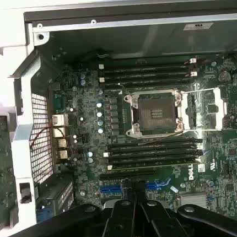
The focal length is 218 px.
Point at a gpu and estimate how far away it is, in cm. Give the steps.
Location: (0, 173)
Endpoints: (1, 117), (1, 228)
Apparent size = 228 − 117 = 111 px
True size ≈ 16.1 cm
Depth = focal length × true size / apparent size = 218 × 16.1 / 111 = 31.6 cm
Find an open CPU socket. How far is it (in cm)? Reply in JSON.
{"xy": [155, 113], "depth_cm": 34.9}
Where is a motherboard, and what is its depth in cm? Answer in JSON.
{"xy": [84, 126], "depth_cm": 35.0}
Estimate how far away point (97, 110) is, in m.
0.35
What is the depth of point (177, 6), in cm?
20.8
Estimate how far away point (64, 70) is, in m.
0.35
